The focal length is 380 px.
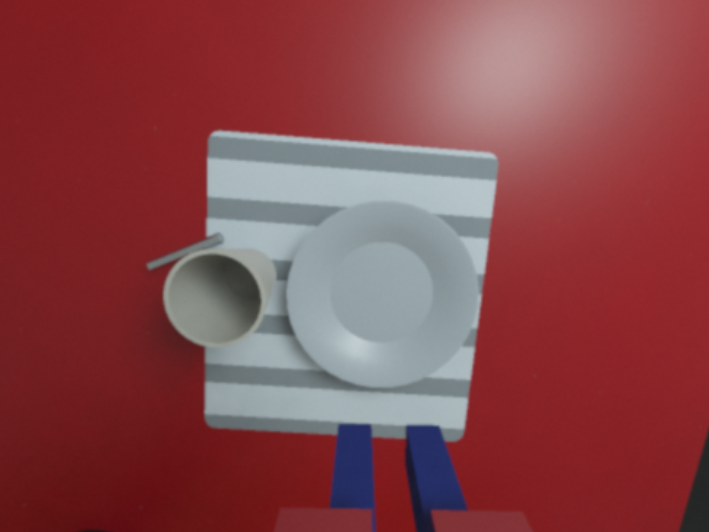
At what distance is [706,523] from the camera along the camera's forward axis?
1.211 metres

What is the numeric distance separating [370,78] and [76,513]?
484 millimetres

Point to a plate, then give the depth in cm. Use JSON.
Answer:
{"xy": [382, 294], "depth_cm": 33.3}

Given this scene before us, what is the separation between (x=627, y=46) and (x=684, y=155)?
0.340ft

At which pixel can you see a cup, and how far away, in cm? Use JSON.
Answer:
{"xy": [220, 294], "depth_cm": 31.4}

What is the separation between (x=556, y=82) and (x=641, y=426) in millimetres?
324

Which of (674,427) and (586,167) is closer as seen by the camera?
(586,167)

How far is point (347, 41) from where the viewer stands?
0.991 ft

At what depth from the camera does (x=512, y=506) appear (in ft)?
1.226

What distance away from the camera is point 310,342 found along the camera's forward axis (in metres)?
0.326

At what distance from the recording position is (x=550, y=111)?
1.023 feet

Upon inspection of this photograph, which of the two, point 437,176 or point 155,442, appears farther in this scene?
point 155,442

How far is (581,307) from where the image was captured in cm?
34.0

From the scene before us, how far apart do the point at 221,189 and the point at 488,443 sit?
0.336 m

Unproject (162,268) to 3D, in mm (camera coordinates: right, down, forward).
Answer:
(-166, 2, 332)

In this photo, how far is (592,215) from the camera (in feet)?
1.070

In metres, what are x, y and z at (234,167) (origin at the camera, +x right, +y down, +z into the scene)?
(-0.100, -0.082, 0.318)

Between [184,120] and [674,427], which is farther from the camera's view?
[674,427]

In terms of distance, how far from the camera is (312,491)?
369 millimetres
